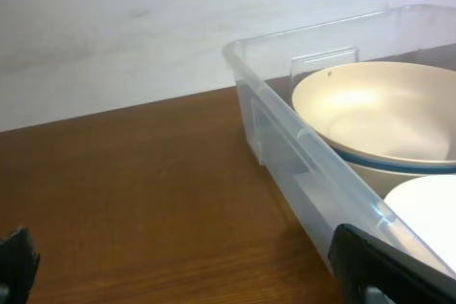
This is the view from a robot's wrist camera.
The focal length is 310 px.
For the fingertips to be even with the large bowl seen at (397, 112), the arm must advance 285 mm.
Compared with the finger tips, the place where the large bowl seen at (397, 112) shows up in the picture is higher.
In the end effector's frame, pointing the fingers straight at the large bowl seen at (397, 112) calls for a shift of 262 mm right and 73 mm down.
